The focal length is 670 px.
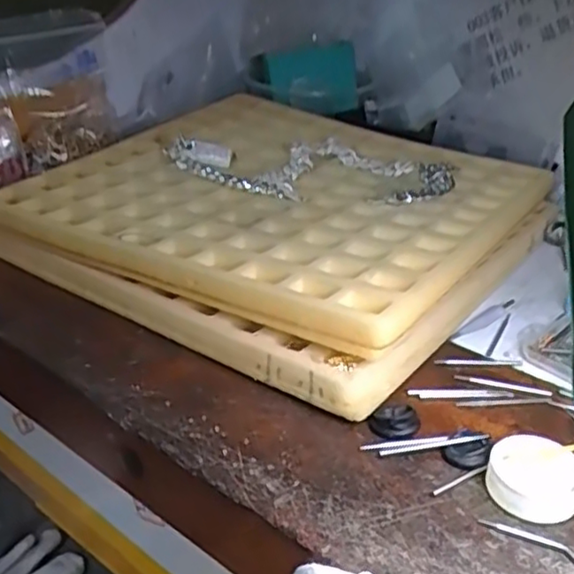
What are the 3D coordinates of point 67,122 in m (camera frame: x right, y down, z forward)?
(-0.148, -0.111, 0.458)

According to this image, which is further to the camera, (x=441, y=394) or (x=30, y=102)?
(x=30, y=102)

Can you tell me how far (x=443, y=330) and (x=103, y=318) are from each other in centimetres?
16.8

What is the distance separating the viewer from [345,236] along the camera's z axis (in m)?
0.35

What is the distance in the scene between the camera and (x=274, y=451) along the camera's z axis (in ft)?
0.85

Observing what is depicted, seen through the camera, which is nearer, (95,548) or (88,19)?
(95,548)

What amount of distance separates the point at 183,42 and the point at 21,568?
0.41 metres

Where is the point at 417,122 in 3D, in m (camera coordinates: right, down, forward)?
(0.104, -0.132, 0.549)

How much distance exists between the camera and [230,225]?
0.36m

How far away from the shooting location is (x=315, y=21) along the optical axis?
21.19 inches

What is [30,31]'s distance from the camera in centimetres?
40.9

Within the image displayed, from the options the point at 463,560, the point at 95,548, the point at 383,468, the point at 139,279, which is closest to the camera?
the point at 463,560

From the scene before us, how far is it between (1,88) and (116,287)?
16.8 cm

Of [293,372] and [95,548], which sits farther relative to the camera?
[95,548]

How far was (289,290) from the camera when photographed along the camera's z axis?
0.29 meters

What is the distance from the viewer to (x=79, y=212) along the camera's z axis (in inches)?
14.53

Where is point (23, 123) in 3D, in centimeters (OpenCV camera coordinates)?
(-17.3, -10.7, 44.3)

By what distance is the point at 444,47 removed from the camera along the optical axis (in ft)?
1.80

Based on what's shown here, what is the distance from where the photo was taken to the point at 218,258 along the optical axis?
1.043 feet

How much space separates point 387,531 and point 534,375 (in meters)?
0.12

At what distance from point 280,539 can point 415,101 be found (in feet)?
1.40

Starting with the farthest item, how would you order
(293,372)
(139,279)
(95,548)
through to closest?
(95,548)
(139,279)
(293,372)

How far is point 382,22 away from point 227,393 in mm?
411
